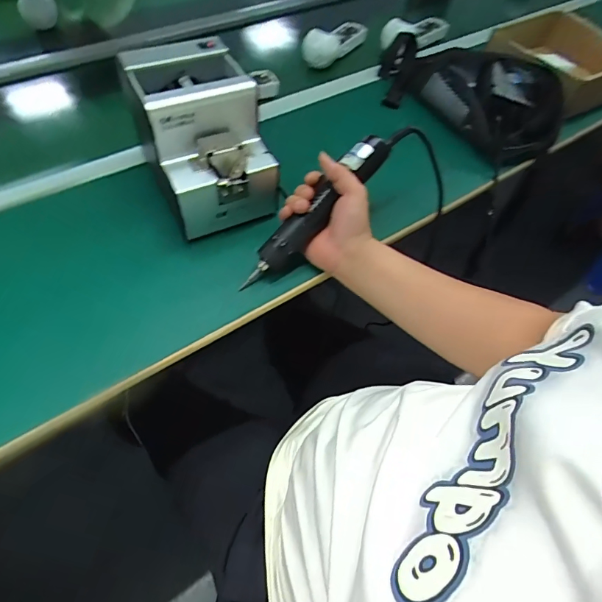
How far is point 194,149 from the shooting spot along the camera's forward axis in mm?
477

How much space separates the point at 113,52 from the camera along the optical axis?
743 millimetres

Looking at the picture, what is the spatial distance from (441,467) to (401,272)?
0.235 m

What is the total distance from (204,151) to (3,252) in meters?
0.300

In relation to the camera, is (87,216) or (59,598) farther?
(59,598)

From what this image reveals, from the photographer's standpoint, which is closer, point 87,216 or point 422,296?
point 422,296

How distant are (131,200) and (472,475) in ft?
1.715

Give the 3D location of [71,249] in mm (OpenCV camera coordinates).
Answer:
(-307, -70, 571)

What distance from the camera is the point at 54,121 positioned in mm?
857

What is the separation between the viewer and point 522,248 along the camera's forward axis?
1338 mm

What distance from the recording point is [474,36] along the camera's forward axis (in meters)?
0.843

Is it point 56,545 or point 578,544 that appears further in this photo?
point 56,545

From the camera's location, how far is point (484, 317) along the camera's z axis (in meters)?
0.490

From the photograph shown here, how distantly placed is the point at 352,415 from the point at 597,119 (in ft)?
2.248

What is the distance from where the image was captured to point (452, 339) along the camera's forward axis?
496mm

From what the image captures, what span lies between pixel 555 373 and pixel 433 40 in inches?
31.52

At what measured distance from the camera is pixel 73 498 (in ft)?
3.288

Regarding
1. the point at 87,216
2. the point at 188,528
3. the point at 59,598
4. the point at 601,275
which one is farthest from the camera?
the point at 601,275

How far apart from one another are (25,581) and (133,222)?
0.834 metres

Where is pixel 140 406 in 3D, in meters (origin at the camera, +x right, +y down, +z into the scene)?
(-0.259, 0.171, 0.689)

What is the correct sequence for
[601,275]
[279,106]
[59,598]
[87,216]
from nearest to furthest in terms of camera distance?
[87,216], [279,106], [59,598], [601,275]

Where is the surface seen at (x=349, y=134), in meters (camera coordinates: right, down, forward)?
(0.084, -0.287, 0.733)

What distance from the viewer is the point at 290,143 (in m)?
0.749
